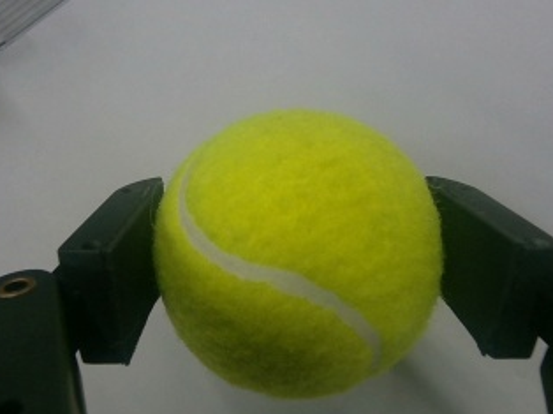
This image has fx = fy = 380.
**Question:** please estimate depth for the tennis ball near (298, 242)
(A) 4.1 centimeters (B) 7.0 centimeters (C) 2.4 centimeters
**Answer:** B

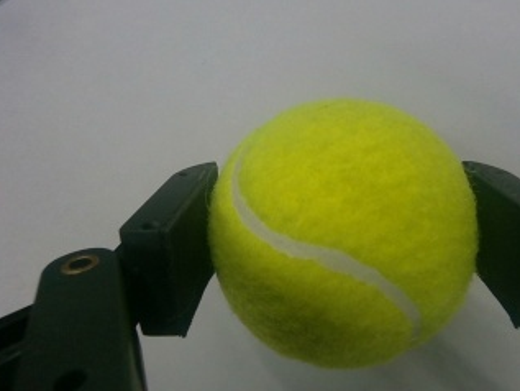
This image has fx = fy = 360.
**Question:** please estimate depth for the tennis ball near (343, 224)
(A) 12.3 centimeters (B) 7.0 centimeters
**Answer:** B

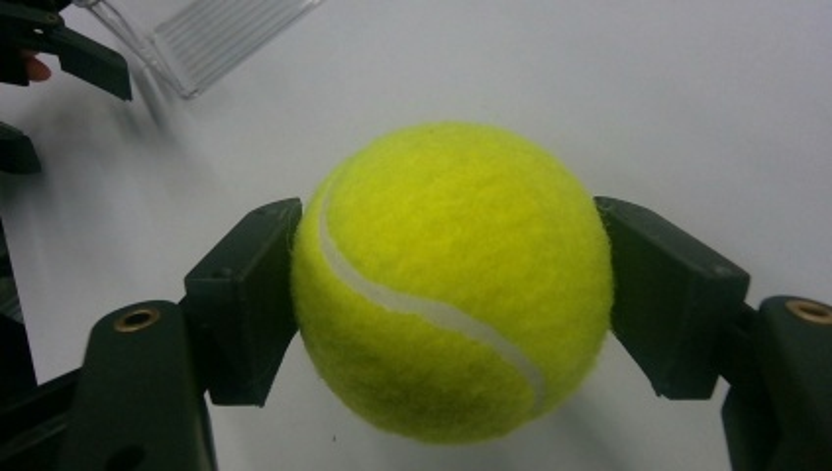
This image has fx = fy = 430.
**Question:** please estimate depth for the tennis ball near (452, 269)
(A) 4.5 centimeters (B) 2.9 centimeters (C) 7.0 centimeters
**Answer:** C

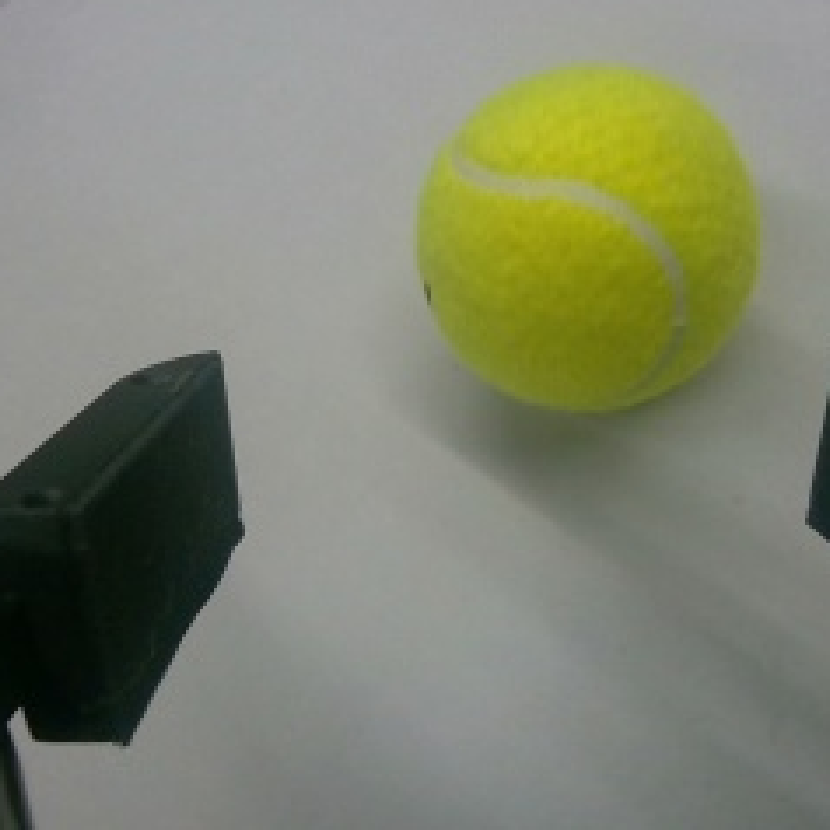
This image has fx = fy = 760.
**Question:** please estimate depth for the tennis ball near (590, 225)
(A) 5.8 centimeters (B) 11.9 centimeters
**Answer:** B

